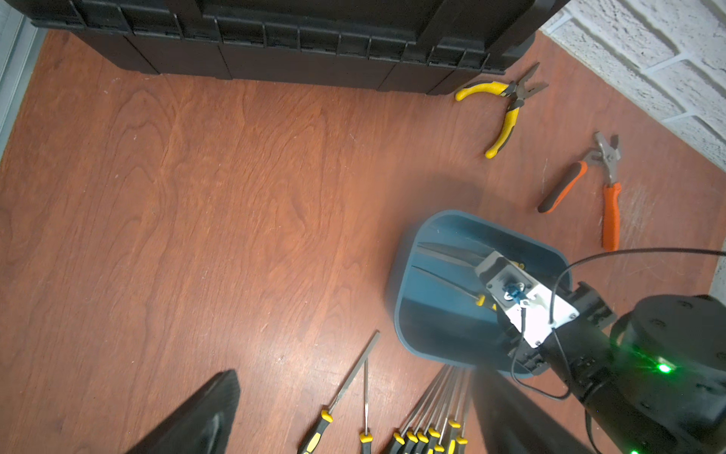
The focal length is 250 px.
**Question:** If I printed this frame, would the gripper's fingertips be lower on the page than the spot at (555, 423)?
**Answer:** No.

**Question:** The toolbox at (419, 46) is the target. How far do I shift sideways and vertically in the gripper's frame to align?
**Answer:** Shift 5.5cm to the right and 12.5cm up.

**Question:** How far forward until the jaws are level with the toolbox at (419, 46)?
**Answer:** The toolbox at (419, 46): 20.9cm.

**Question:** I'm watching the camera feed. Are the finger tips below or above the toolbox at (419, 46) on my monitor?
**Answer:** In the 2D image, the finger tips are below the toolbox at (419, 46).

